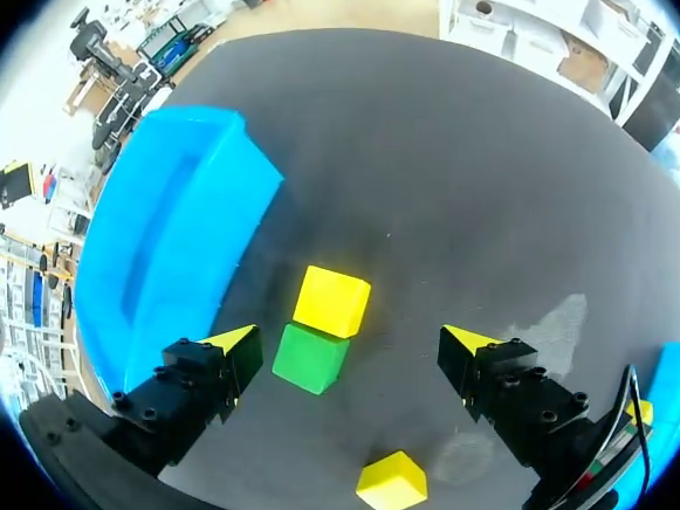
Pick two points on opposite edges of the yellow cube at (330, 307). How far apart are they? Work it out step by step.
Actual size ≈ 2.9 cm
Endpoints: (323, 331), (340, 274)
Size in the image = √((340 − 323)² + (331 − 274)²) = 59 px
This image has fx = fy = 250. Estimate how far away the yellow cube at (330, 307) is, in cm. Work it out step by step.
Depth = focal length × actual size ÷ size in the image = 250 × 2.9 ÷ 59 = 12.3 cm
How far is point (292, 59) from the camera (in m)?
0.219
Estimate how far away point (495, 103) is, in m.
0.155
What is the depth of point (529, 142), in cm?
14.1
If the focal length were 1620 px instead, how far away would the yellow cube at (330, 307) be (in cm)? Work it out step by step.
Depth = focal length × actual size ÷ size in the image = 1620 × 2.9 ÷ 59 = 79.6 cm
